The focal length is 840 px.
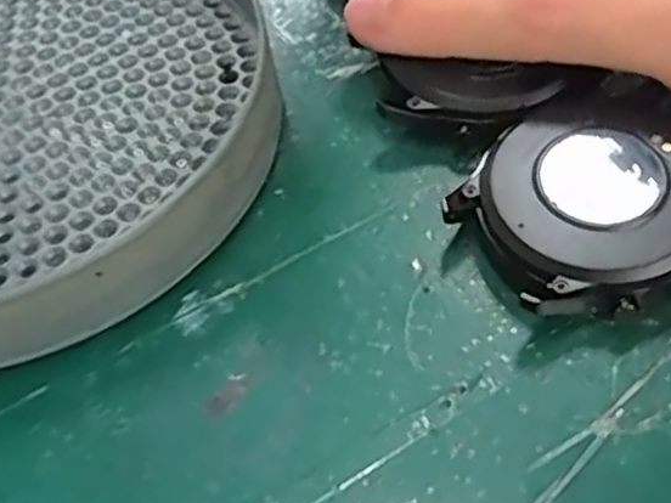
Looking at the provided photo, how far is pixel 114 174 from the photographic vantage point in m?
0.170

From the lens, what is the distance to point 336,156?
178 mm

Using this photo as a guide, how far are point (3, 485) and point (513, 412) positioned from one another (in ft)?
0.273

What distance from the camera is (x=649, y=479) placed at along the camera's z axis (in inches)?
4.89

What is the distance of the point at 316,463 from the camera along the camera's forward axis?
13.6 cm

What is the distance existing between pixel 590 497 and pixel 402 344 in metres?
0.041

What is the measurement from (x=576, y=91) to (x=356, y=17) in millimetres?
49

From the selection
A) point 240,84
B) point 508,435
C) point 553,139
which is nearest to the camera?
point 508,435

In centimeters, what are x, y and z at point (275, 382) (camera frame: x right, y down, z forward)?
(-1.0, 2.2, 14.6)

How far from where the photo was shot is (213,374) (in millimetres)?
149

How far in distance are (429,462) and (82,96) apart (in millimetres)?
107

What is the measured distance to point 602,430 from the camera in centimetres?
13.1

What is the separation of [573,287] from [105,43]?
11.8 cm

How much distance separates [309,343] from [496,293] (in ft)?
0.114

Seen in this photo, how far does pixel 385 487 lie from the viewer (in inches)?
5.16

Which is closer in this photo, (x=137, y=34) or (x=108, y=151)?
(x=108, y=151)

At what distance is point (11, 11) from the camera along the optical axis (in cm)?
20.5

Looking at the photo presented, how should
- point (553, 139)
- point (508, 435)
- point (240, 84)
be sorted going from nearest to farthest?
point (508, 435) → point (553, 139) → point (240, 84)

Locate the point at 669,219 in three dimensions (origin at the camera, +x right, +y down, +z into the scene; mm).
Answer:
(59, -6, 141)

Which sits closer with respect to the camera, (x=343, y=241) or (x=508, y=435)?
(x=508, y=435)

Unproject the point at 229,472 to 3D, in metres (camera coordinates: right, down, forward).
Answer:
(-0.017, 0.035, 0.138)

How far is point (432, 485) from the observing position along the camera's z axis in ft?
0.427

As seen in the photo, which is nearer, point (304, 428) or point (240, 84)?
point (304, 428)
